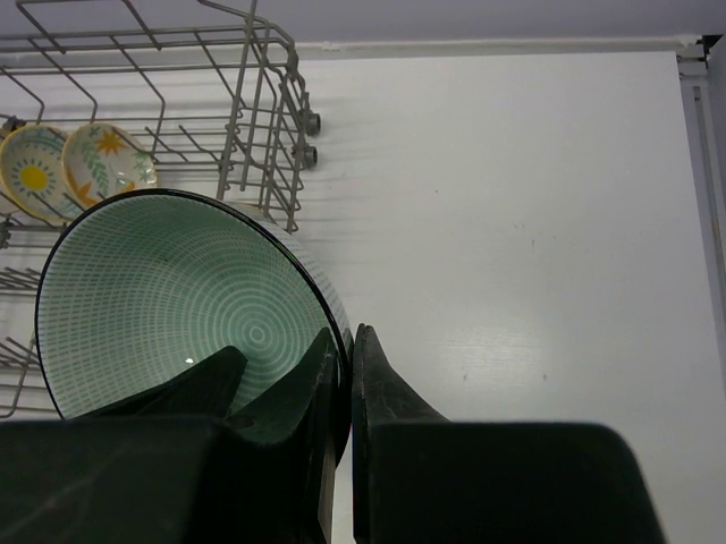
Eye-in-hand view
| measured distance the point at 672,415 to the point at 533,205 (inches) | 11.3 |
| sensor-to-point at 533,205 distance (inches) | 22.6 |
| sensor-to-point at 543,292 distance (inches) | 21.4 |
| 3D dist the point at 674,127 to the point at 419,61 (inches) | 14.0 |
